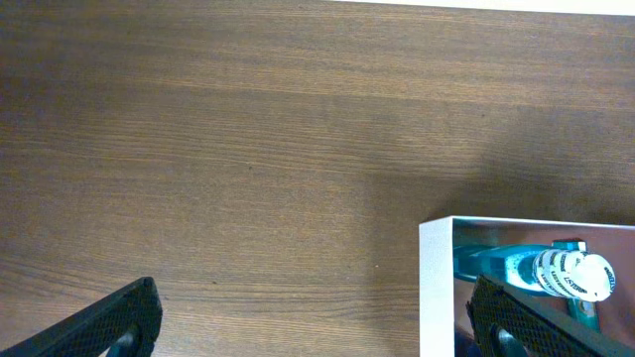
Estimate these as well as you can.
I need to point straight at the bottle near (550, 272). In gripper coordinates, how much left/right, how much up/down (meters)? 0.163 m right, then 0.085 m down.
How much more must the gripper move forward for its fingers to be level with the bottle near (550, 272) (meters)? 0.102 m.
